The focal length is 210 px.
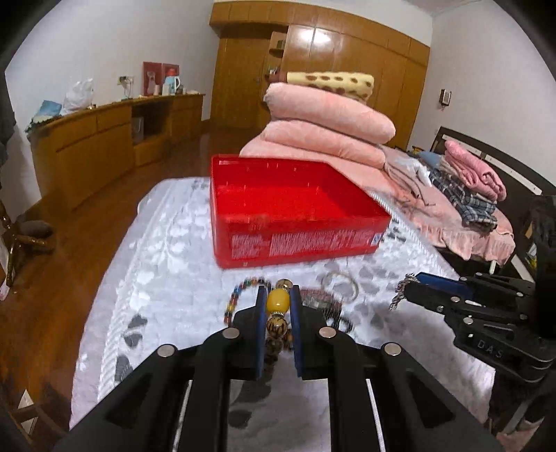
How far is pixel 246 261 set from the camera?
0.241m

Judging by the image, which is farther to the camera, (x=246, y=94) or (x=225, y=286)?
(x=246, y=94)

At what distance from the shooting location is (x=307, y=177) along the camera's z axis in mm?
451

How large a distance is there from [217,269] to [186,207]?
148 millimetres

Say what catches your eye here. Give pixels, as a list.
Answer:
- beaded strand (277, 314)

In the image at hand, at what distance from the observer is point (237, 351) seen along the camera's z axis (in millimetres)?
67

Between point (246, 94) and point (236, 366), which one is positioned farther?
point (246, 94)

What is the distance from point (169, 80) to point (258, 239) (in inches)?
92.50

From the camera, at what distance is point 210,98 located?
3.156 meters

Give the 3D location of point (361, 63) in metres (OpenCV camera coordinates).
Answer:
(1.239, -2.593, 2.214)

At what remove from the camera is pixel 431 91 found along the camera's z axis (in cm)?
203.6

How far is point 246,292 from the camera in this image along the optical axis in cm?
22.1

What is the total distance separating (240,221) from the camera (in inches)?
8.13

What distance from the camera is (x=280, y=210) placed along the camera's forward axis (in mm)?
373

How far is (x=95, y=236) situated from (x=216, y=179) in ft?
3.306

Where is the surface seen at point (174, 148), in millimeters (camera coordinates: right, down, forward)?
(-1128, -961, 1990)

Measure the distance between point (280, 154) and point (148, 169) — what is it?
1.349 metres
